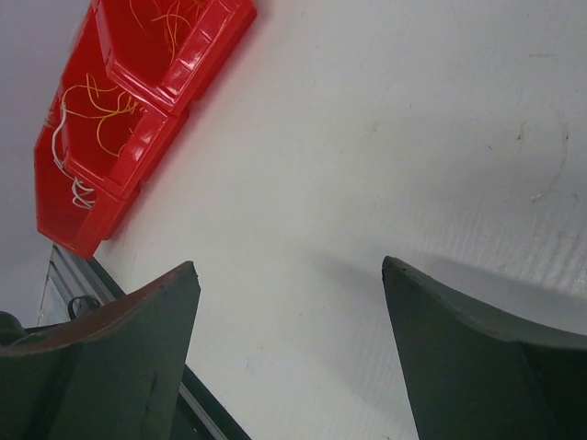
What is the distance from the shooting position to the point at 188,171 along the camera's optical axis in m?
0.355

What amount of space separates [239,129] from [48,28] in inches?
19.11

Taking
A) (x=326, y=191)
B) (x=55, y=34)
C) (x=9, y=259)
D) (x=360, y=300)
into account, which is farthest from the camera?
(x=9, y=259)

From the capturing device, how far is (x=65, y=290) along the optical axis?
566mm

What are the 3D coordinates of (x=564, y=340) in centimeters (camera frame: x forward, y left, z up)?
(6.7, -5.1, -2.3)

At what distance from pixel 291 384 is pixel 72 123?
1.179 feet

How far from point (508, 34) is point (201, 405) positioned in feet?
1.072

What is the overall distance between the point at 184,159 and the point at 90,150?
11.1cm

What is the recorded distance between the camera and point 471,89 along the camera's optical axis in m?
0.177

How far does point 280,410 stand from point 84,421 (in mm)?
192

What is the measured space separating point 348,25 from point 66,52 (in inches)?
22.03

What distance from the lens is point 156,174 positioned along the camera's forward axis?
40.0 cm

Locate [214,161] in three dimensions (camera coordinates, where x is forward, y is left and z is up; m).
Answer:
(0.324, 0.071, 0.053)

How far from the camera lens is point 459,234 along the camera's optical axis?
0.172m

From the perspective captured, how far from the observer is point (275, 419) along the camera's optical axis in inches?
9.34

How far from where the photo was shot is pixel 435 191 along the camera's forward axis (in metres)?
0.183

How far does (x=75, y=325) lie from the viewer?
0.276 feet

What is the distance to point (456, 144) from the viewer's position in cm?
17.9

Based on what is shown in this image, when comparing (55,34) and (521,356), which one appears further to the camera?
(55,34)

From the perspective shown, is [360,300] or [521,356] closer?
[521,356]

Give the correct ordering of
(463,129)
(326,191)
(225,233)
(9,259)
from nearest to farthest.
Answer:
1. (463,129)
2. (326,191)
3. (225,233)
4. (9,259)

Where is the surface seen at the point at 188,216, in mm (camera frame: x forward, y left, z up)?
(344, 101, 3)

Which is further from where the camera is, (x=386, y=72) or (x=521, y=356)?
(x=386, y=72)
